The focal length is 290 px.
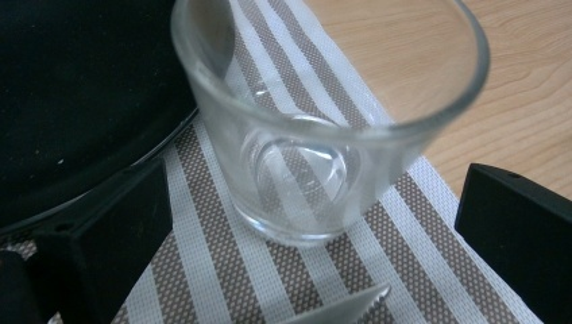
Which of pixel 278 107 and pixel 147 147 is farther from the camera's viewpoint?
pixel 278 107

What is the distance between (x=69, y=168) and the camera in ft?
0.400

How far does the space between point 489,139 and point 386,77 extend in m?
0.069

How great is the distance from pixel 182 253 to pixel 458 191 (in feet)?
0.436

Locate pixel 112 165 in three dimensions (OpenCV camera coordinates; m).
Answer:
(-0.068, 0.001, 0.115)

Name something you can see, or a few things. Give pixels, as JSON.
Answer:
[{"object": "clear empty glass", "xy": [317, 135]}]

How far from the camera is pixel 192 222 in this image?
12.8 centimetres

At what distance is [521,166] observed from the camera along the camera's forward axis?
0.156 metres

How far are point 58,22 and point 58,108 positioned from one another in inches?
2.79

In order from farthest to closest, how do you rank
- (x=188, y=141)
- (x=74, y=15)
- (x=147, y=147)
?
(x=74, y=15)
(x=188, y=141)
(x=147, y=147)

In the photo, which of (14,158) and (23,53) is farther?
(23,53)

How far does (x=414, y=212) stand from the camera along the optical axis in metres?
0.137

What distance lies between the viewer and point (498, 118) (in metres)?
0.174

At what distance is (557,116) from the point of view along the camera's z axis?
178mm

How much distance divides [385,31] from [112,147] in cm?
19.0

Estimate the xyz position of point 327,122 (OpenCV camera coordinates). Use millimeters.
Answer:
(23, -22, 162)

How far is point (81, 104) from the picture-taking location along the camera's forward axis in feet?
0.483

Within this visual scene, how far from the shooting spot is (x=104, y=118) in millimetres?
143
